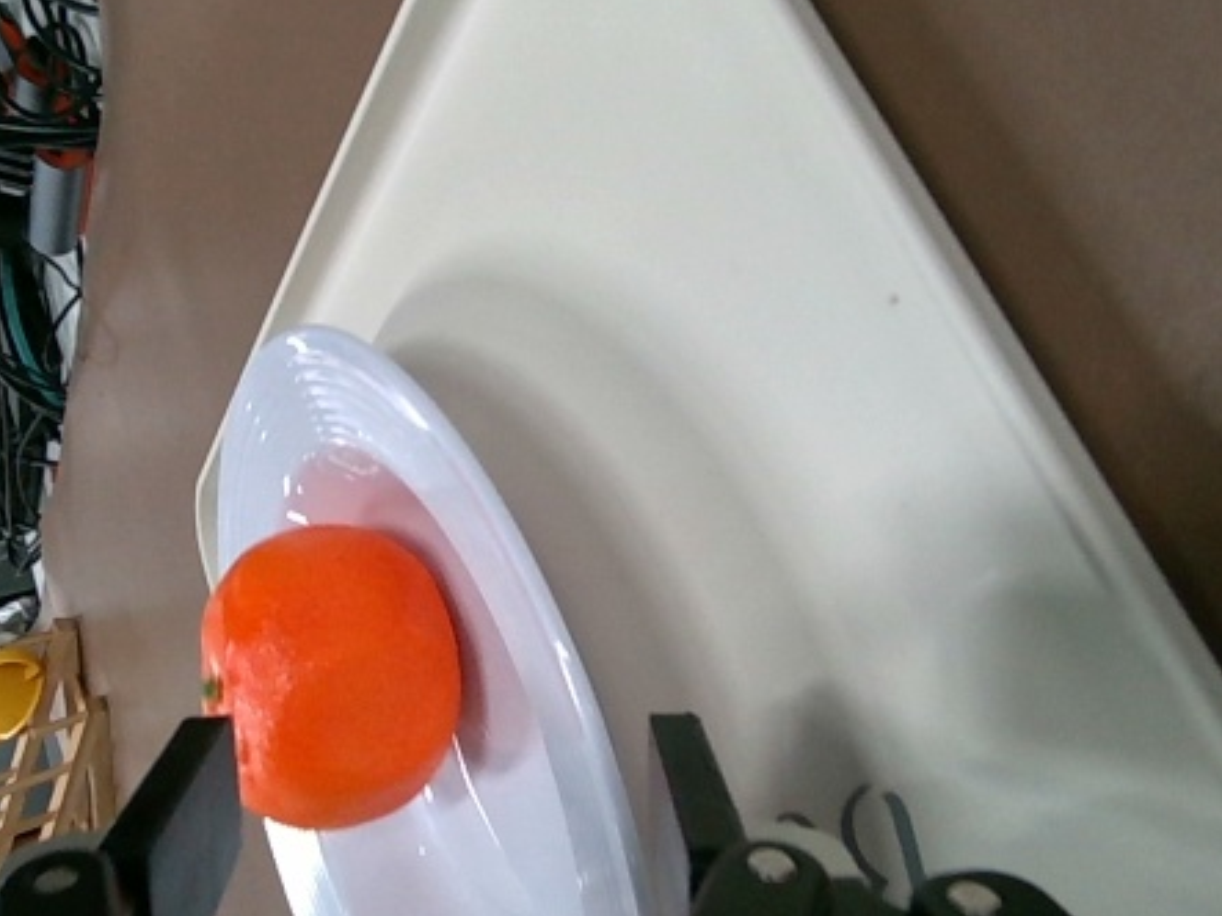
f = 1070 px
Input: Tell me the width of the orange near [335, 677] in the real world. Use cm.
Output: I'd put it at 5.9 cm.
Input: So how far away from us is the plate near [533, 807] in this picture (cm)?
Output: Close to 24.0 cm.
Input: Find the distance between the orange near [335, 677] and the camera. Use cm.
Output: 23.1 cm from the camera.
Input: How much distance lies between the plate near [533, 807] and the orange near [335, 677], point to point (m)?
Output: About 0.054 m apart.
